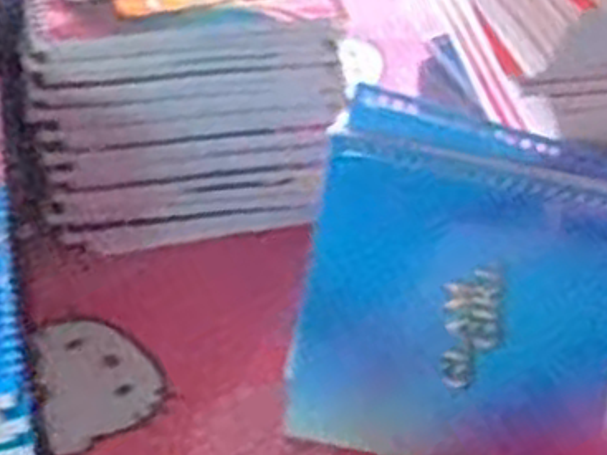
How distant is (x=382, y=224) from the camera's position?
19.76 inches

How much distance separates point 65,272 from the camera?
2.038 feet

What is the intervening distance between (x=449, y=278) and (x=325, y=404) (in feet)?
0.279

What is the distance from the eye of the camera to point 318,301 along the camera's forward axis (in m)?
0.521

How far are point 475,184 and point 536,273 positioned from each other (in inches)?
1.86

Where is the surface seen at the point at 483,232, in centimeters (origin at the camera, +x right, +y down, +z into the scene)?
(7.8, 0.2, 48.9)

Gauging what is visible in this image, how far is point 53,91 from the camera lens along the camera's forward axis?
0.581m

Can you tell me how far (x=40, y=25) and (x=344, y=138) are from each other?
17.2 cm

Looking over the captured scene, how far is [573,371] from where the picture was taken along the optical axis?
497mm

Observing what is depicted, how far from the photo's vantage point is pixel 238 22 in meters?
0.575

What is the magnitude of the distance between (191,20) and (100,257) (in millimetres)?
139

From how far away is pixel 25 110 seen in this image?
58.5cm

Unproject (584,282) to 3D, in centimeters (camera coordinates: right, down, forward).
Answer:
(12.0, 2.3, 48.2)

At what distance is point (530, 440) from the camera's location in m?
0.511

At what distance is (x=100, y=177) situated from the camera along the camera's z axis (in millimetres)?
612

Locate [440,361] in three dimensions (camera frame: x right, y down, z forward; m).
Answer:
(0.062, 0.060, 0.512)
